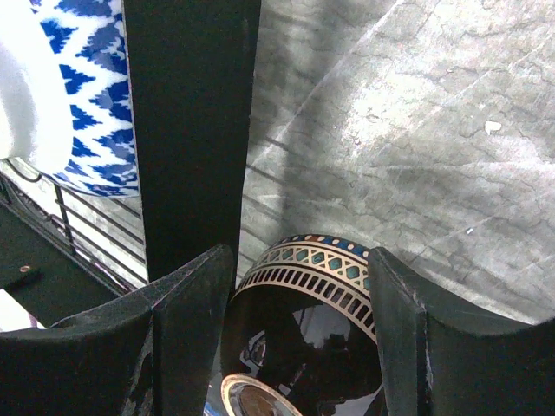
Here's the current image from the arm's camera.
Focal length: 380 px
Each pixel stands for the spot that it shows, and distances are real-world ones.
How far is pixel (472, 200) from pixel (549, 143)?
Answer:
30 millimeters
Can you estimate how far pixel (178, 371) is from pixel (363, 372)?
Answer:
68 millimeters
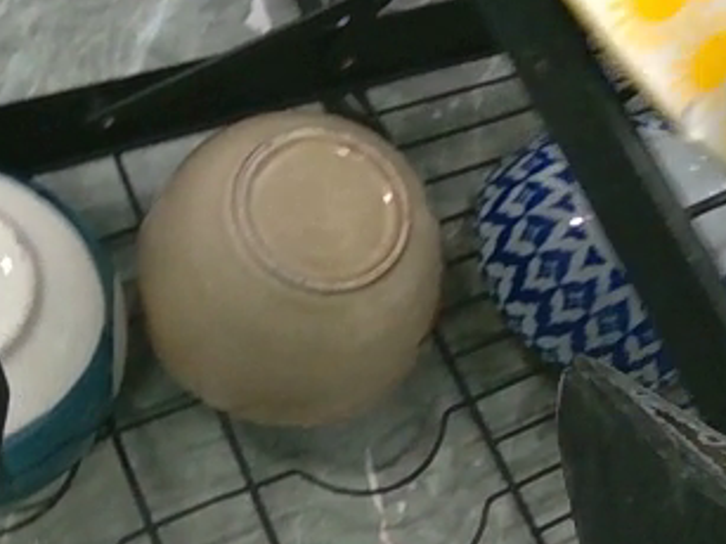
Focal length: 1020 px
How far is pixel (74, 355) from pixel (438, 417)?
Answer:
159 millimeters
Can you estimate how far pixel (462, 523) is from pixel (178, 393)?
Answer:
119 millimeters
